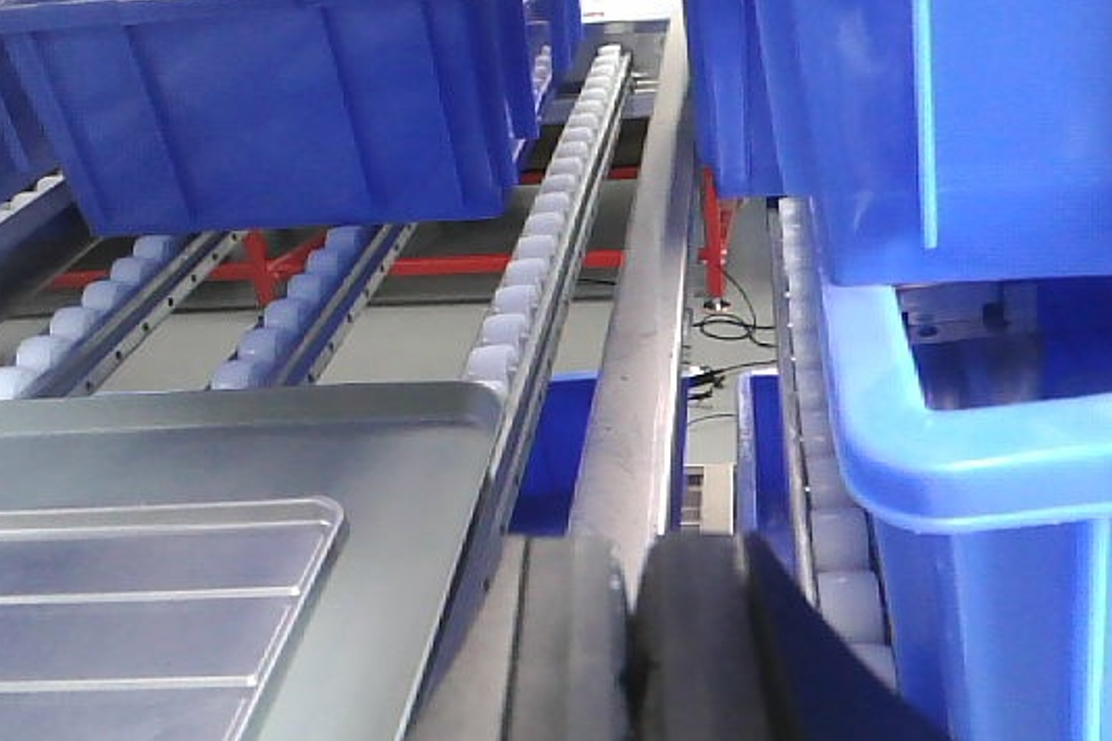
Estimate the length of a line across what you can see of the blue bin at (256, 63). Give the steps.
True size ~ 47.8 cm
Edges: (23, 79), (576, 43)
Size in pixels = sqrt((576 - 23)**2 + (79 - 43)**2) = 554 px
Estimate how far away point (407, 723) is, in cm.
31.9
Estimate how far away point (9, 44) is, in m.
0.683
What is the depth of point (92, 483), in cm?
46.0
